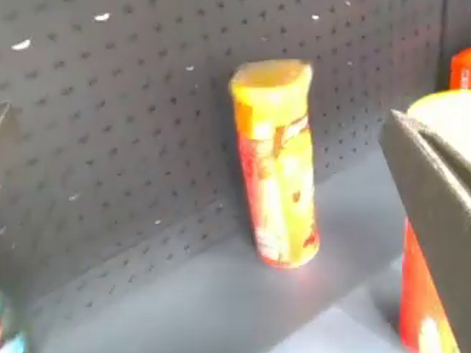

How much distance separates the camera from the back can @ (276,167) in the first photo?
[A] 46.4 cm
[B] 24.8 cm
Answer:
A
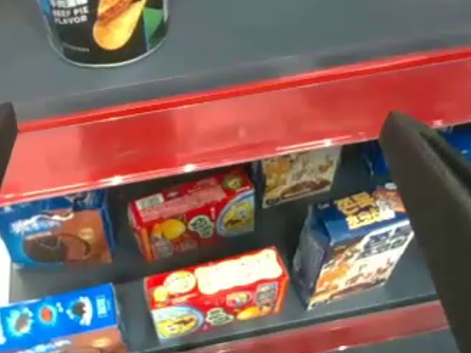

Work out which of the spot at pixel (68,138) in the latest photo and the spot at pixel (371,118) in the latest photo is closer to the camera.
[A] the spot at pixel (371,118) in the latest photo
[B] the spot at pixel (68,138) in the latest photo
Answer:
B
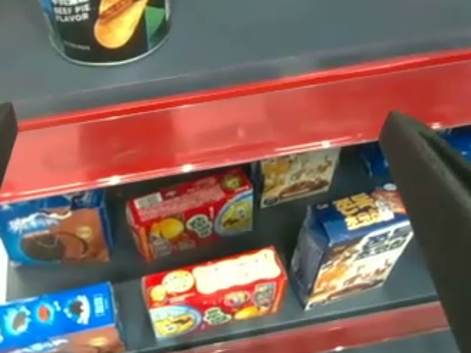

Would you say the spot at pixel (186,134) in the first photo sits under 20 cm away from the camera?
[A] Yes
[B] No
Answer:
B
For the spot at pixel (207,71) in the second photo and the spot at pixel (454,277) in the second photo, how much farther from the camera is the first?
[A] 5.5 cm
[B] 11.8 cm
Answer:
B
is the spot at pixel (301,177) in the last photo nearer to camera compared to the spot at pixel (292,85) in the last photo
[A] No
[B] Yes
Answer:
A
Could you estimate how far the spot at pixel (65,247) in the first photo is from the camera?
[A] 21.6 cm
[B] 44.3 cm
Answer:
B
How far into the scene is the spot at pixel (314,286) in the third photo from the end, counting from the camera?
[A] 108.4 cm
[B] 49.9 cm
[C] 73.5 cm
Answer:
B
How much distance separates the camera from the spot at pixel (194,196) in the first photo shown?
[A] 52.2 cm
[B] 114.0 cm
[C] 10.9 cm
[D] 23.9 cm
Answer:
A
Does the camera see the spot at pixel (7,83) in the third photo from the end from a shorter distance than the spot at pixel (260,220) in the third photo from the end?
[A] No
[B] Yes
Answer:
B
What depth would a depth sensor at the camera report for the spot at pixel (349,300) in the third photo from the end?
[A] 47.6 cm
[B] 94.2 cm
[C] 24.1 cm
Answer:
A
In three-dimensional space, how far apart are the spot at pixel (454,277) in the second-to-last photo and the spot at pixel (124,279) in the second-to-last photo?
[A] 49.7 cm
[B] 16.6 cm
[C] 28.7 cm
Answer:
A
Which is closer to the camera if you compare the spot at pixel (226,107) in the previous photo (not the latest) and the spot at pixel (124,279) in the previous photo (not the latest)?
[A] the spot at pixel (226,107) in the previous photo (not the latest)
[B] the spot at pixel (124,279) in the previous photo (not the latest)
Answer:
A
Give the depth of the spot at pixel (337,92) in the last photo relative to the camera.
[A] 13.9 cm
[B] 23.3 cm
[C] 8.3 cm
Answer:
B
